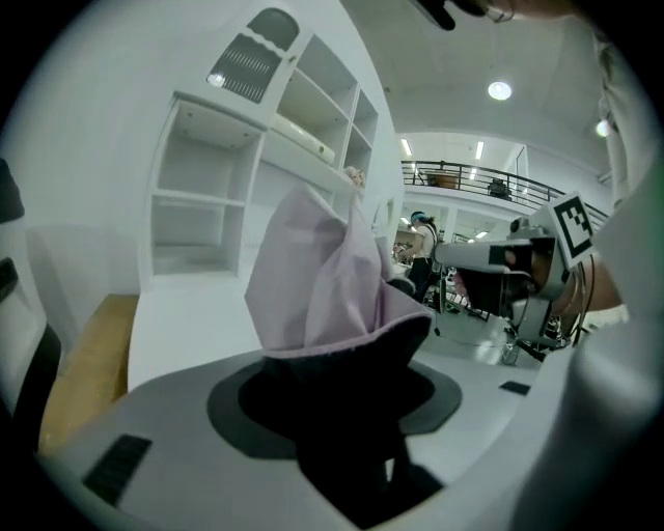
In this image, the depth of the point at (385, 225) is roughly 1892 mm.
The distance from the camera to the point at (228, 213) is 504 mm.
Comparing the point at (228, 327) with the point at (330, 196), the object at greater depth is the point at (330, 196).
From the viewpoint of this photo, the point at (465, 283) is 166 mm away.
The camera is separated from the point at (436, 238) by 1574 mm.
